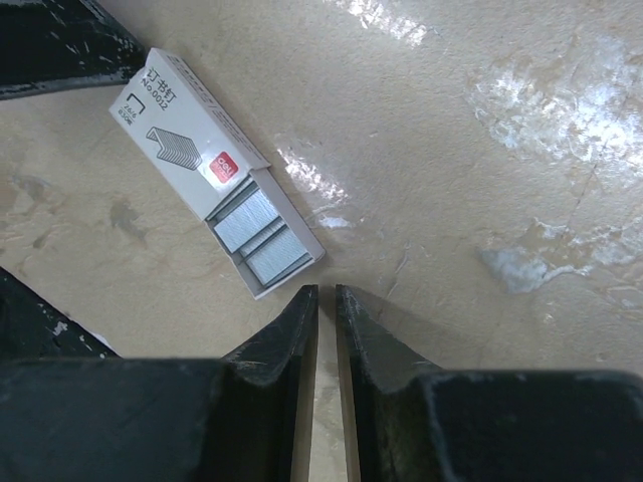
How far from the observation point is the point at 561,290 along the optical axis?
0.418 ft

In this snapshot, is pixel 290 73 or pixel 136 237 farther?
pixel 136 237

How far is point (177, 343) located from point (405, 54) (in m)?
0.156

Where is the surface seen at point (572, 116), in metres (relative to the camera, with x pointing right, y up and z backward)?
(0.072, 0.038, -0.116)

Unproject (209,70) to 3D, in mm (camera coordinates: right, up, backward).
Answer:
(-45, 67, -148)

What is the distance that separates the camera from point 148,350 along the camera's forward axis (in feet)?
0.631

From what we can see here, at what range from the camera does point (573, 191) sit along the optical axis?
120 millimetres

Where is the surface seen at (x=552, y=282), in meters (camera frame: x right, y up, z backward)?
(0.073, -0.012, -0.128)

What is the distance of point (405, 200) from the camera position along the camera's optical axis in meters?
0.137

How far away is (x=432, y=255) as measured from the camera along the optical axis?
13.8cm

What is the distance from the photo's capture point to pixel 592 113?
0.114 meters

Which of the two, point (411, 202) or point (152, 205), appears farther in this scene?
point (152, 205)

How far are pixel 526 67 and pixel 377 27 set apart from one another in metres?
0.048

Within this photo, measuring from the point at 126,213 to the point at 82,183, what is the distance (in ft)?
0.088

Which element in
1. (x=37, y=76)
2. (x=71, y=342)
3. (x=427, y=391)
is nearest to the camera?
(x=427, y=391)

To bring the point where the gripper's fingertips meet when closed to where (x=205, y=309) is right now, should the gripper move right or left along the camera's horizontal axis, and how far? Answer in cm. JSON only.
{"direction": "left", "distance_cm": 5.4}

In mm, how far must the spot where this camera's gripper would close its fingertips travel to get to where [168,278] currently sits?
77

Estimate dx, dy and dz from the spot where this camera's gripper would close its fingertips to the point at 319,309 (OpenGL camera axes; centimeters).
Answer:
(-0.2, -0.7, -0.8)

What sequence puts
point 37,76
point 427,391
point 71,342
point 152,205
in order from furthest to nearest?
1. point 71,342
2. point 152,205
3. point 37,76
4. point 427,391

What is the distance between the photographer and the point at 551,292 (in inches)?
5.06

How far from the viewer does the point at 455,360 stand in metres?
0.144

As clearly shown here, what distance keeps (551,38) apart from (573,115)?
23mm

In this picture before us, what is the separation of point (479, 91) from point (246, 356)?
103 millimetres

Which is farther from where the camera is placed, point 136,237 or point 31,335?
point 31,335

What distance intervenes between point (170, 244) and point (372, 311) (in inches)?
3.65

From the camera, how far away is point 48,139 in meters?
0.181

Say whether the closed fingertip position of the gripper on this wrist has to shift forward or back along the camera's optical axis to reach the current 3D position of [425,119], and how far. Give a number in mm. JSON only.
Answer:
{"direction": "back", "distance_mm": 21}
